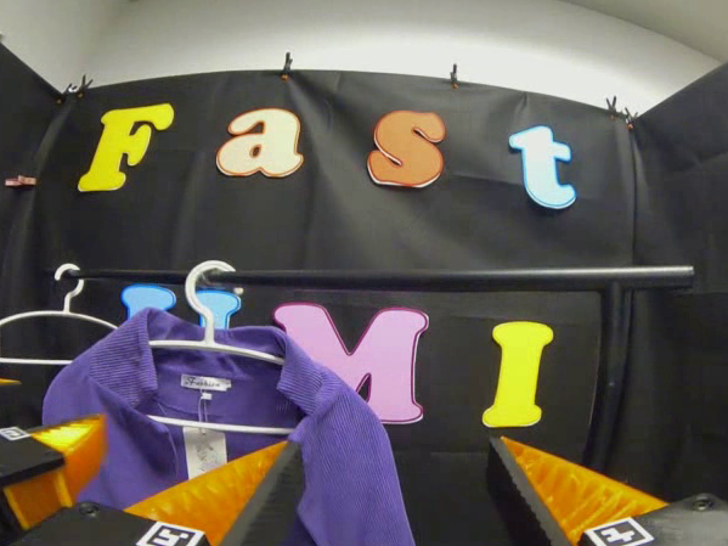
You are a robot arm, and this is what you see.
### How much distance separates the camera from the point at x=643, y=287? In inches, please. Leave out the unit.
8.3

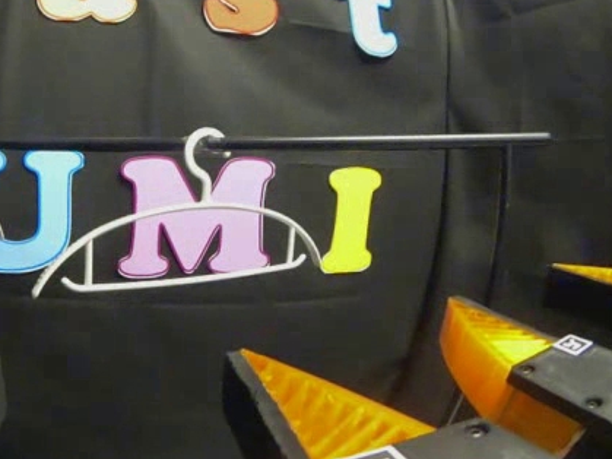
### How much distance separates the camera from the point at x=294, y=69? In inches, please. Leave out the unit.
43.4

